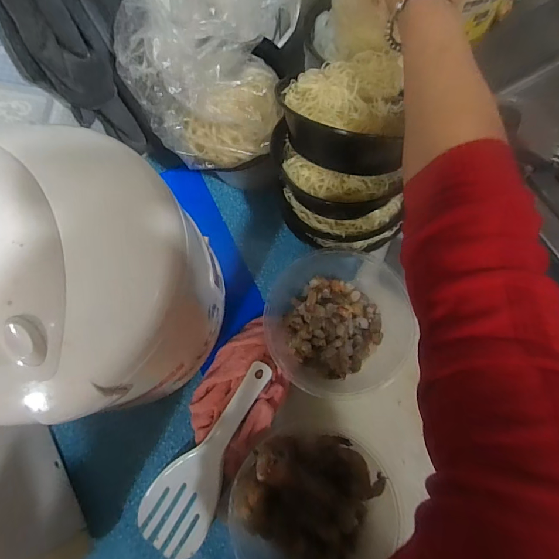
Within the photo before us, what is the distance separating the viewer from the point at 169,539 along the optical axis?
472 mm

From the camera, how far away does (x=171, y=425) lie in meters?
0.51

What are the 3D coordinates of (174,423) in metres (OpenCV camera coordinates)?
(-0.138, 0.188, 0.510)

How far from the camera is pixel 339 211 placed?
1.441 ft

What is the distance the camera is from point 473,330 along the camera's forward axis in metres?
0.21

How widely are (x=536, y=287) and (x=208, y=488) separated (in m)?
0.42

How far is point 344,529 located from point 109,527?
0.961 ft

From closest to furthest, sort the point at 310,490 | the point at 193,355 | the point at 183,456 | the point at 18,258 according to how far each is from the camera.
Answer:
the point at 18,258, the point at 310,490, the point at 193,355, the point at 183,456

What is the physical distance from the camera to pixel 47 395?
27.9 centimetres

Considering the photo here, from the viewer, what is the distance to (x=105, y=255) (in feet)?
0.97

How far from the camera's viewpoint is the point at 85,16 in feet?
1.16

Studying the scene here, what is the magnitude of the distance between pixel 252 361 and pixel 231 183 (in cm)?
27.1

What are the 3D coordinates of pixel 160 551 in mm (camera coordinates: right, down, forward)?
(-145, 329, 472)

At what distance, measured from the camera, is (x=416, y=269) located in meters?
0.27

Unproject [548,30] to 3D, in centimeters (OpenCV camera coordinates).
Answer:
(53.7, -49.8, 77.7)

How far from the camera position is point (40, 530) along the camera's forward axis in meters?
0.40

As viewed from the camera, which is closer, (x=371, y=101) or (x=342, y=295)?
(x=371, y=101)

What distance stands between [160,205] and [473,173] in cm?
23.3

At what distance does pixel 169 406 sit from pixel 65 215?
31.5cm

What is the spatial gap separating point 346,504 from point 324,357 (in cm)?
16.0

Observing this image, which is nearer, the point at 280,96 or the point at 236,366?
the point at 280,96

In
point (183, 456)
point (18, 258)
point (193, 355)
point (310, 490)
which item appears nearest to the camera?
point (18, 258)

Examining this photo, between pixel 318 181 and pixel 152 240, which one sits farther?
pixel 318 181
